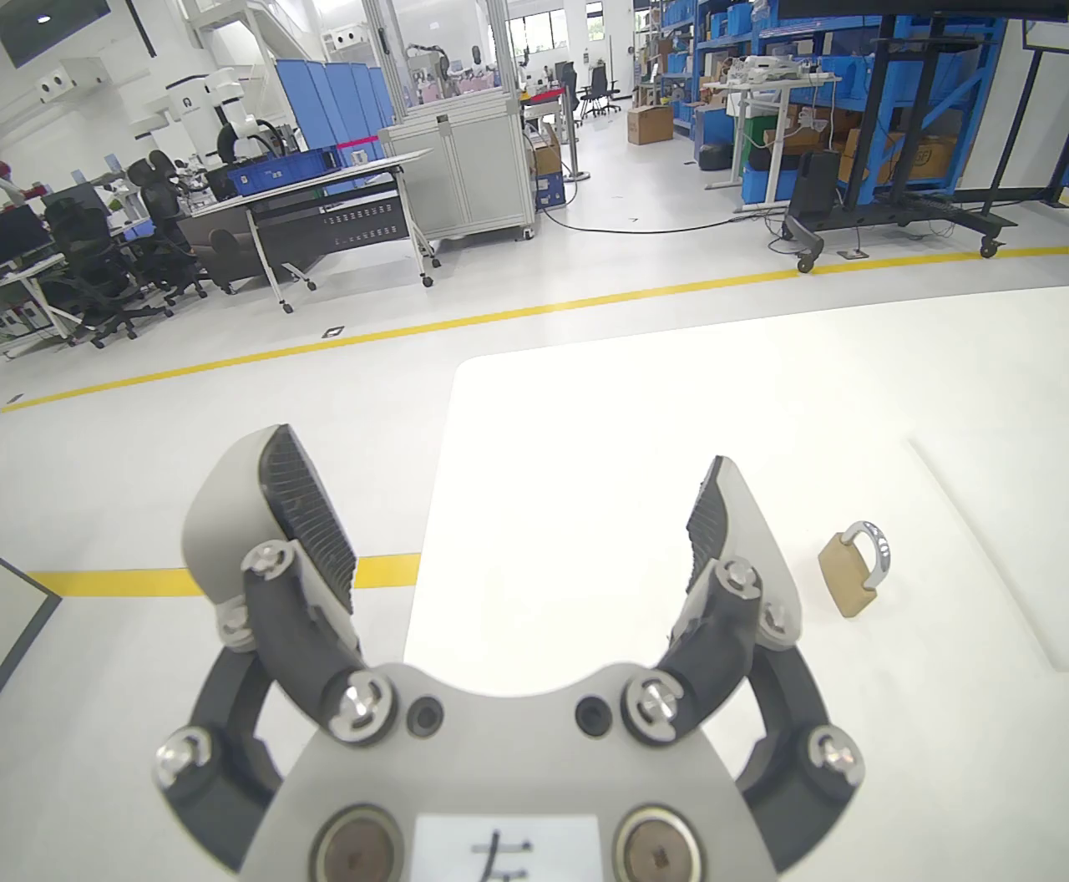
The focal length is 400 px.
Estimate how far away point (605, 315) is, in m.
2.05
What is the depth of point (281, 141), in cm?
303.3
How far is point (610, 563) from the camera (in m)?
0.30
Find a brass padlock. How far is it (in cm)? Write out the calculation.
Pixel: (852, 583)
Endpoints: (840, 532), (875, 597)
Size in pixels = √((875 - 840)² + (597 - 532)²) = 74 px
Physical size ≈ 4.2 cm
Distance from the camera = focal length × physical size / size in pixels = 400 × 4.2 / 74 = 22.7 cm
